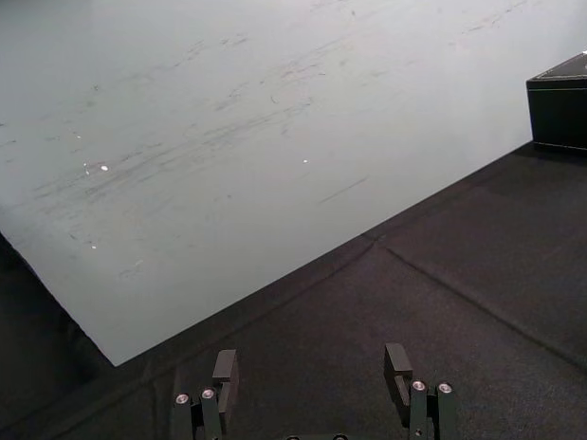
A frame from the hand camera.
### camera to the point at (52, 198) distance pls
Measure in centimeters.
61.4

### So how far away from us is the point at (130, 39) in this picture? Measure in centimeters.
57.9

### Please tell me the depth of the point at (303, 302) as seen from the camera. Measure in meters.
0.525

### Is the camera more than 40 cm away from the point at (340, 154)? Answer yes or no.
Yes.

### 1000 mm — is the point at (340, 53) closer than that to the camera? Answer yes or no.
Yes.

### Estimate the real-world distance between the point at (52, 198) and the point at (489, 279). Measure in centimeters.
64.7

